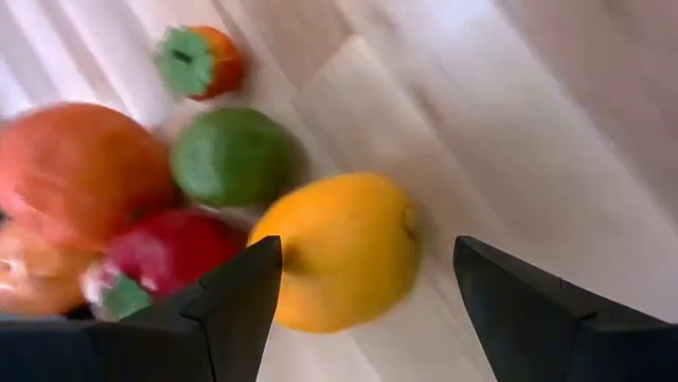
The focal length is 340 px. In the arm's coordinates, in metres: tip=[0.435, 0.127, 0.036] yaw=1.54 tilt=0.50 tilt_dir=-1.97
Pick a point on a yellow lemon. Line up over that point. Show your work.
Yellow lemon: pixel (339, 249)
Going straight down, the gripper lands at: (376, 251)
Offset right in the image ≈ -0.010 m
Offset up in the image ≈ 0.001 m
Image right, in the arm's axes = (cos(yaw), sin(yaw)) = (cos(1.54), sin(1.54)) = (0.031, 1.000)
Image up, in the arm's axes = (-sin(yaw), cos(yaw)) = (-1.000, 0.031)
Move = offset right × image right + offset up × image up = -0.010 × (0.031, 1.000) + 0.001 × (-1.000, 0.031) = (-0.001, -0.010) m
Target = tip + move = (0.435, 0.127) + (-0.001, -0.010) = (0.434, 0.117) m
Distance to move = √((-0.001)² + (-0.010)²) = 0.010 m
Lined up before moving (within 0.02 m)? 0.010 < 0.02, so yes
